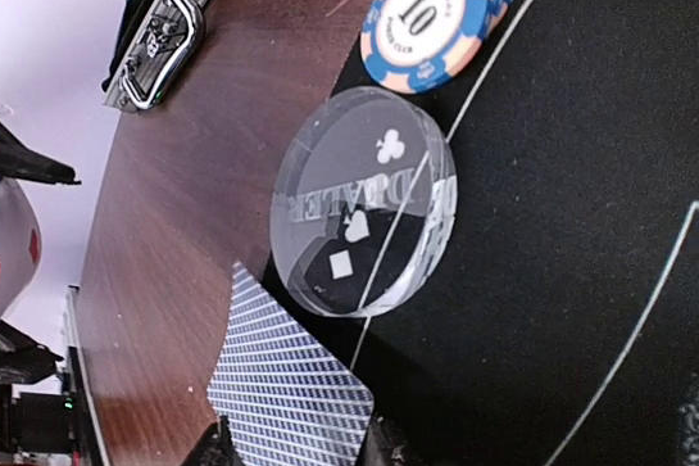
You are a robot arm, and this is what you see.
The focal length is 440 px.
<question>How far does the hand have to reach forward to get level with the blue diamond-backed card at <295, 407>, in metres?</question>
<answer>Roughly 0.021 m.</answer>
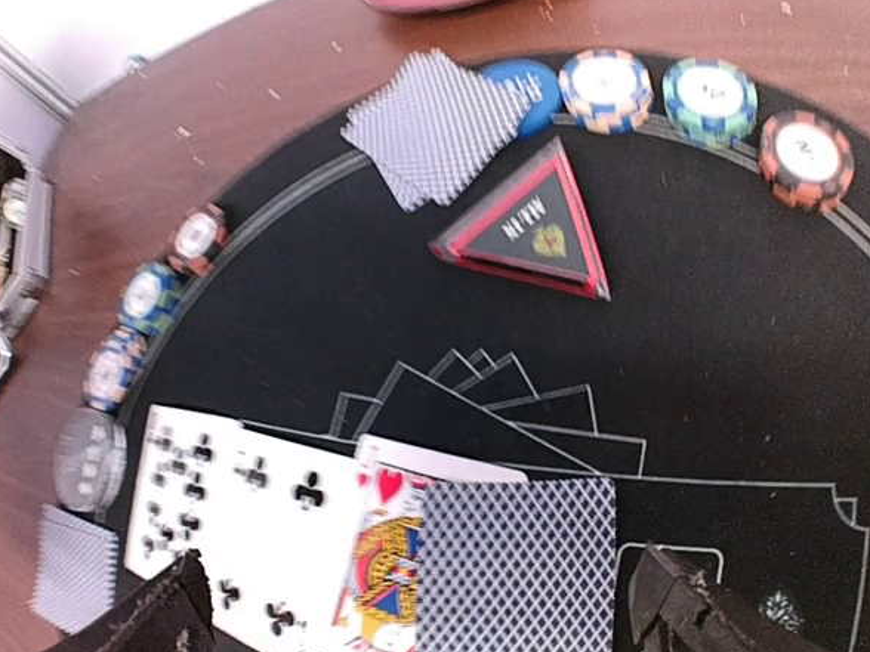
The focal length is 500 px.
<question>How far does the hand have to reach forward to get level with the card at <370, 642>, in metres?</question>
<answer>Roughly 0.028 m.</answer>
